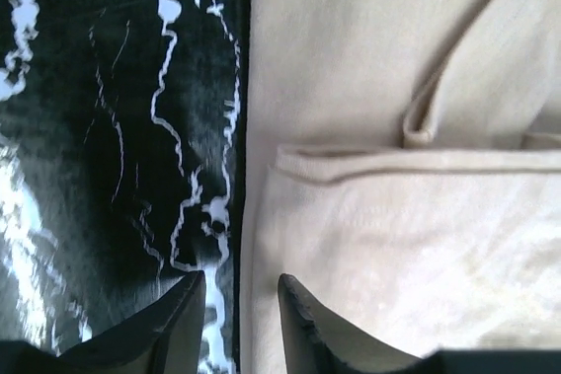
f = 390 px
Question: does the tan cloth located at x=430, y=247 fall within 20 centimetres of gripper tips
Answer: Yes

